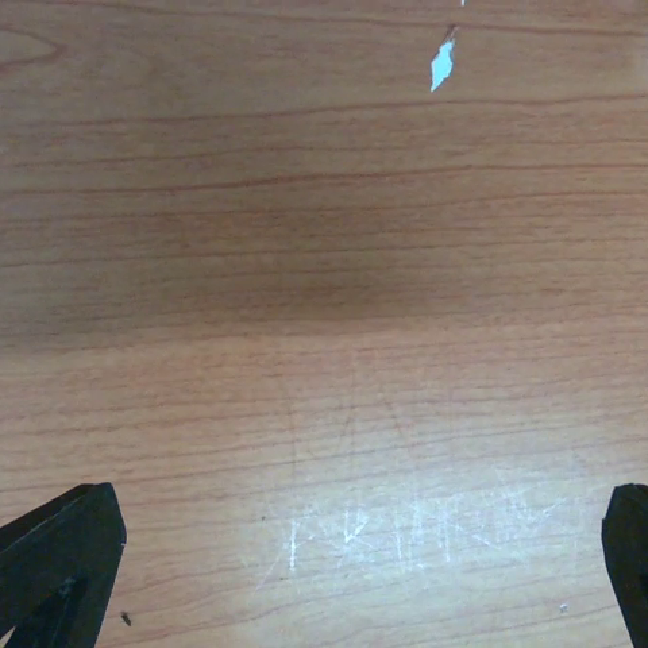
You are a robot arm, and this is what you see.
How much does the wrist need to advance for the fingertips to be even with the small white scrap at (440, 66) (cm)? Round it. 9 centimeters
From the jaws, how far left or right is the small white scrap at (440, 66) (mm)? right: 21 millimeters
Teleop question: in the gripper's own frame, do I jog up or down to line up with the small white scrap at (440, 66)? up
